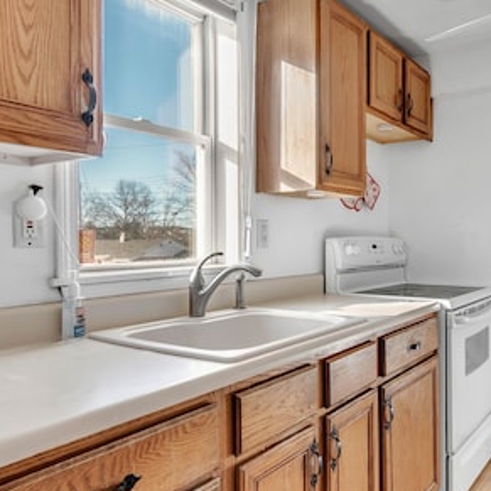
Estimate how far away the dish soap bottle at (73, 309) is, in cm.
142.7
